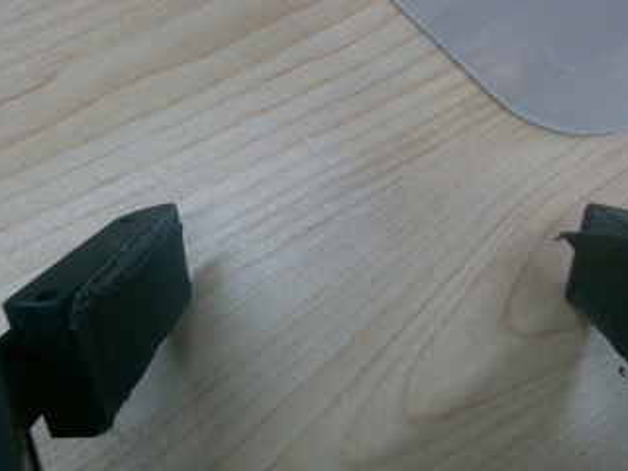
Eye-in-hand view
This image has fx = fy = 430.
pixel (x=73, y=42) depth from viewpoint:
14 cm
pixel (x=265, y=95) z distance from camera:
12 cm
pixel (x=383, y=418) vs pixel (x=542, y=32) farther:
pixel (x=542, y=32)
pixel (x=254, y=326) distance to camera:
10 cm
closer one (pixel (x=299, y=287), pixel (x=30, y=79)):
pixel (x=299, y=287)
